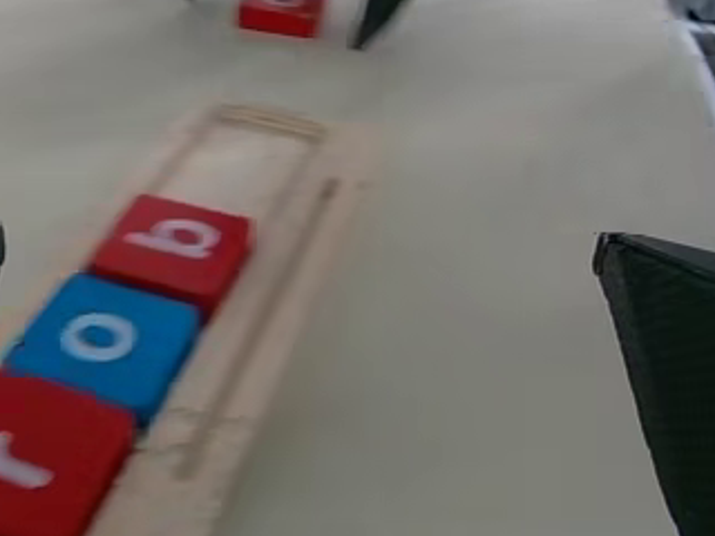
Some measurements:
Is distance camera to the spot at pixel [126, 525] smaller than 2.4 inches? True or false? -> false
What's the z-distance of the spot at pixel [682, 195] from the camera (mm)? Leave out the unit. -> 285
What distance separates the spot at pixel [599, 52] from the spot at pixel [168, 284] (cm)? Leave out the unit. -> 23.9
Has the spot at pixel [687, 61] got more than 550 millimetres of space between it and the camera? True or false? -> false
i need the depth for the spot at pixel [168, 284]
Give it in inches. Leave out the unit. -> 7.6
